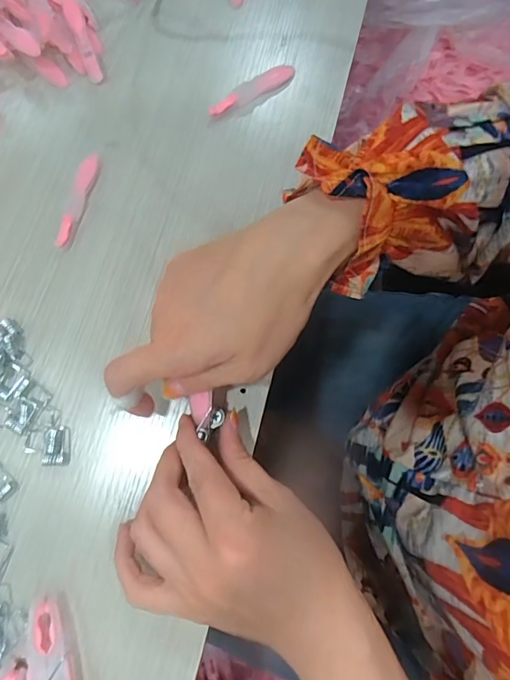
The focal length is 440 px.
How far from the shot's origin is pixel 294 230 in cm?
22.7

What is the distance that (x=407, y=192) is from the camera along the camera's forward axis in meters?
0.238

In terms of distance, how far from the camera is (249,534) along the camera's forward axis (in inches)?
8.48

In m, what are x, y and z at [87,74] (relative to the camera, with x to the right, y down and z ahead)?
(-0.137, -0.219, 0.326)

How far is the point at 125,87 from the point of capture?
1.070 feet

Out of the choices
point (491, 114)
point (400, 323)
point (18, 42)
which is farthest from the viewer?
point (400, 323)

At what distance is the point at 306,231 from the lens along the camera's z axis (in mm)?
227

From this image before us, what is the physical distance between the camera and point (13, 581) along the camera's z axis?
0.268m

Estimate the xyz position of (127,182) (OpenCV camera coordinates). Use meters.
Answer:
(-0.096, -0.120, 0.310)

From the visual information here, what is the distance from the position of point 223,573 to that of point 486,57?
1015 mm

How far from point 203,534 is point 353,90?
835 mm

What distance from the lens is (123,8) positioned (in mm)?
342

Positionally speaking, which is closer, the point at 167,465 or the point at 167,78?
the point at 167,465

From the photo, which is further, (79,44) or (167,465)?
(79,44)

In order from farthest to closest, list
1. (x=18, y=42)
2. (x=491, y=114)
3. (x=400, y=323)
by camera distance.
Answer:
(x=400, y=323) → (x=18, y=42) → (x=491, y=114)

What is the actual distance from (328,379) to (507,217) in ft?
0.803

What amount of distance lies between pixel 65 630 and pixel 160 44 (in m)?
0.416

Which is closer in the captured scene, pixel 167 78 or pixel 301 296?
pixel 301 296

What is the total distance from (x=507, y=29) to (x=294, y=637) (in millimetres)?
1041

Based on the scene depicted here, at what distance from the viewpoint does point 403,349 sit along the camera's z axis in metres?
0.475

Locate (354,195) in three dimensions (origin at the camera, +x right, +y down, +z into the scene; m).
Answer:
(0.052, -0.079, 0.229)

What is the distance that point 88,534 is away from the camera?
27.4 centimetres

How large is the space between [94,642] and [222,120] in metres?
0.348
